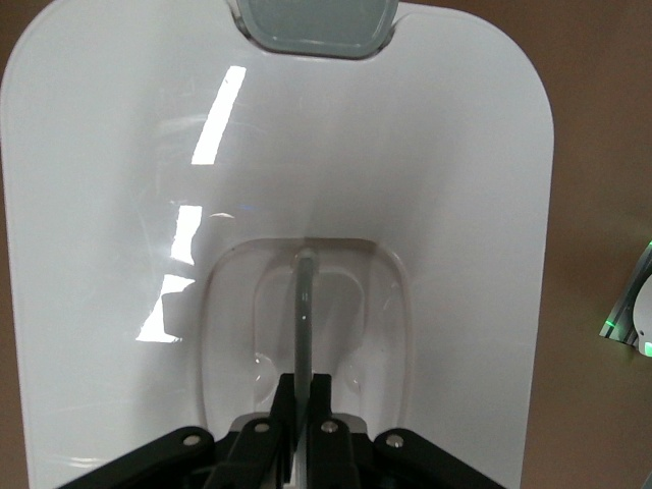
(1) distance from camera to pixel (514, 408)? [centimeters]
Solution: 19.6 centimetres
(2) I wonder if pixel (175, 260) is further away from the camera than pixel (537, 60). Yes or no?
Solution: no
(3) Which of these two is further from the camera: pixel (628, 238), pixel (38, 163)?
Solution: pixel (628, 238)
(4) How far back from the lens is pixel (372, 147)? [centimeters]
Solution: 17.6 centimetres
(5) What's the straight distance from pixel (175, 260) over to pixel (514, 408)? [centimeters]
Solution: 17.9 centimetres
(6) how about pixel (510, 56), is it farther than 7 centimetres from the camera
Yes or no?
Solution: yes
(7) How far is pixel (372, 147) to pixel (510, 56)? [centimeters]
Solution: 7.1 centimetres
